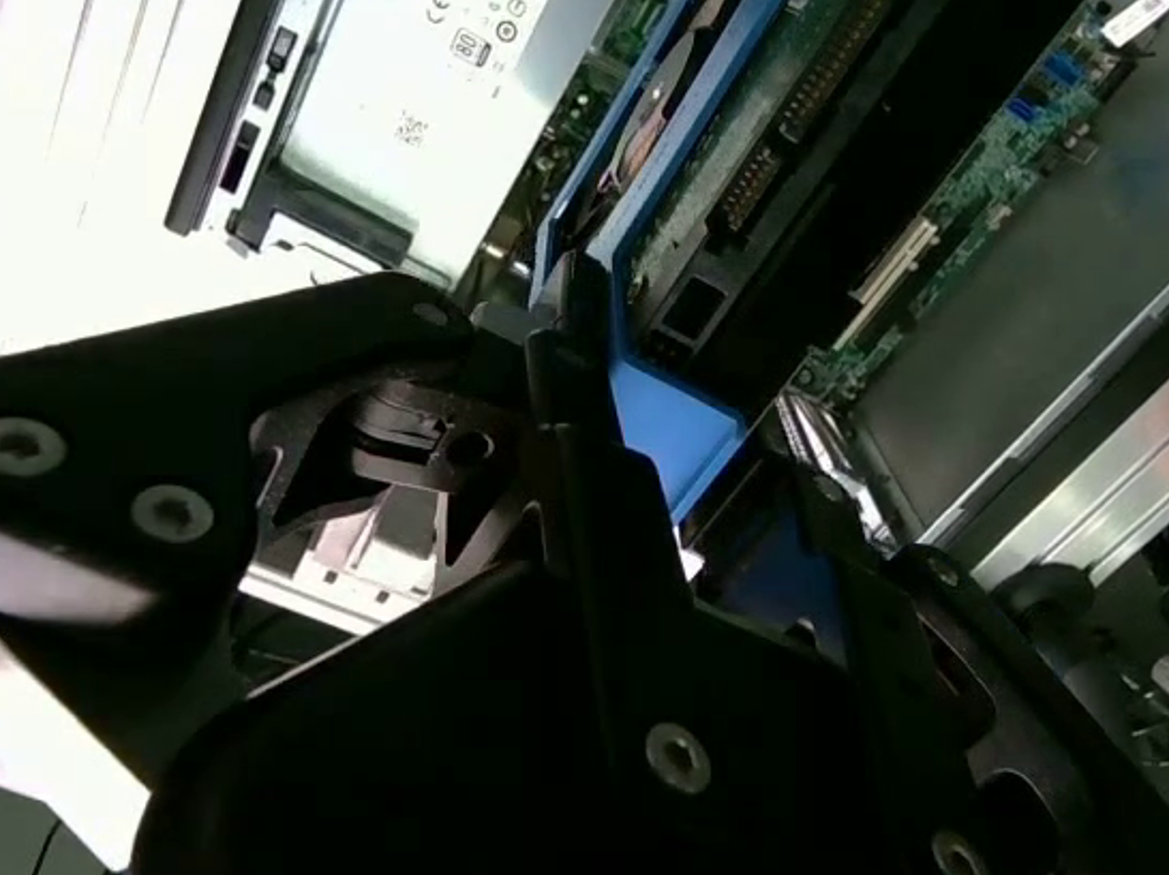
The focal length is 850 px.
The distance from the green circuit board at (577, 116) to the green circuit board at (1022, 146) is 0.233 metres.
